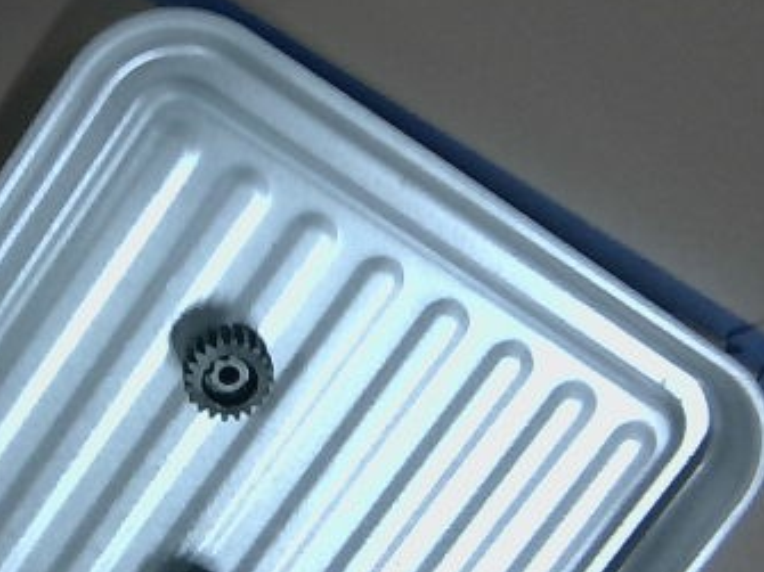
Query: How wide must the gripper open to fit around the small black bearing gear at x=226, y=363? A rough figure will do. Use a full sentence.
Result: Side to side, the width of the small black bearing gear at x=226, y=363 is about 2 cm.
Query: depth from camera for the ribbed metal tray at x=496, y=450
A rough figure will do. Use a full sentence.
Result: The camera is separated from the ribbed metal tray at x=496, y=450 by 26 cm.
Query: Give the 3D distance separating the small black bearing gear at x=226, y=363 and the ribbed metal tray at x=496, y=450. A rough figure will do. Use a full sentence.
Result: The straight-line distance between the small black bearing gear at x=226, y=363 and the ribbed metal tray at x=496, y=450 is 7 cm.
